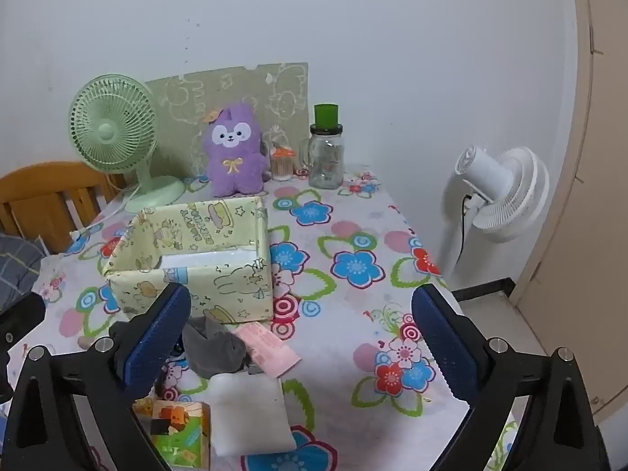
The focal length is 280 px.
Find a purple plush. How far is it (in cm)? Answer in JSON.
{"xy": [235, 152], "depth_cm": 59.5}
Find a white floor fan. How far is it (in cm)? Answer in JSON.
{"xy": [500, 192], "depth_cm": 59.7}
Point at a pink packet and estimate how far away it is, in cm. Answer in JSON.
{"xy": [267, 349], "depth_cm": 27.2}
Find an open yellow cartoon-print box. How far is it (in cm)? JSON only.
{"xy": [195, 269], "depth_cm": 26.4}
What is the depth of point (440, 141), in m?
0.735
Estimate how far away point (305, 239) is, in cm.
46.7
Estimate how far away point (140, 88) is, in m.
0.433
